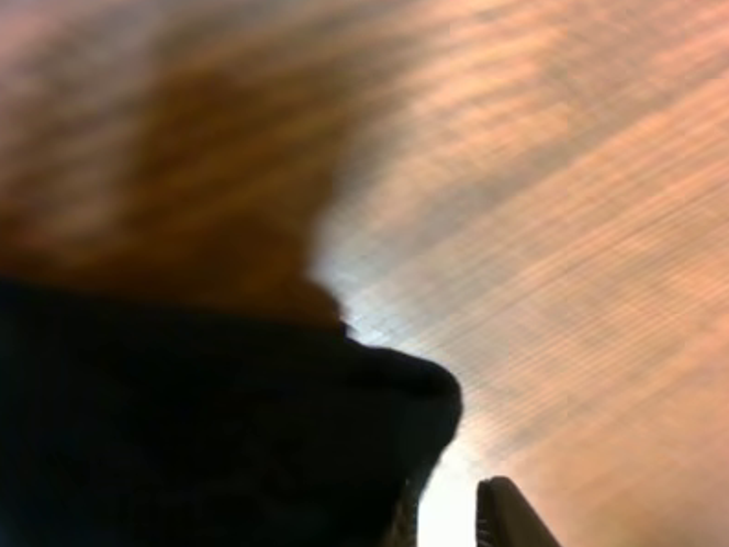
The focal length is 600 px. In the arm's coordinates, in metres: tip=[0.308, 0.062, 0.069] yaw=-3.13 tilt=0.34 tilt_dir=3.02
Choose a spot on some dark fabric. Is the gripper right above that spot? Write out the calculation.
Dark fabric: at (133, 457)
Where the gripper would land: (351, 296)
Error right in the image ~ -0.056 m
Error up in the image ~ -0.022 m
Image right, in the arm's axes = (cos(yaw), sin(yaw)) = (cos(-3.13), sin(-3.13)) = (-1.000, -0.012)
Image up, in the arm's axes = (-sin(yaw), cos(yaw)) = (0.012, -1.000)
Move = error right * image right + error up * image up = -0.056 * (-1.000, -0.012) + (-0.022) * (0.012, -1.000) = (0.056, 0.023) m
New position = tip + move = (0.308, 0.062) + (0.056, 0.023) = (0.364, 0.085) m
Distance to move = sqrt(0.056**2 + 0.023**2) = 0.061 m
Lined up (within 0.02 m)? 0.061 >= 0.02, so no
